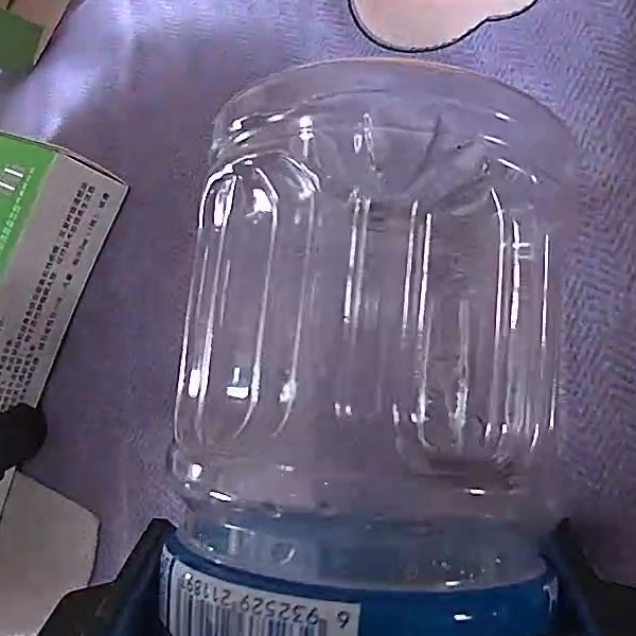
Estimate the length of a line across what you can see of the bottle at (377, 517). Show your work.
Actual size: about 5.9 cm
Opposite edges: (186, 508), (548, 525)
Size in pixels = sqrt((548 - 186)^2 + (525 - 508)^2) = 362 px
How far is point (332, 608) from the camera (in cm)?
7.9
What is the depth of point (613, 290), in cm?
11.4
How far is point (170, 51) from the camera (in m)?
0.20
